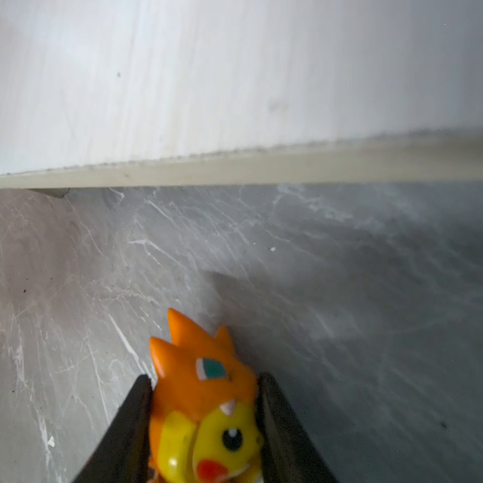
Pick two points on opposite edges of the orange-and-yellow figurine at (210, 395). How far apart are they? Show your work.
Physical span ~ 3.0 cm
Opposite edges: (153, 395), (255, 395)
Apparent span = 255 - 153 = 102 px
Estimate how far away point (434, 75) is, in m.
0.033
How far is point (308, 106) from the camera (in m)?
0.041
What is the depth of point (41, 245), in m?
0.213
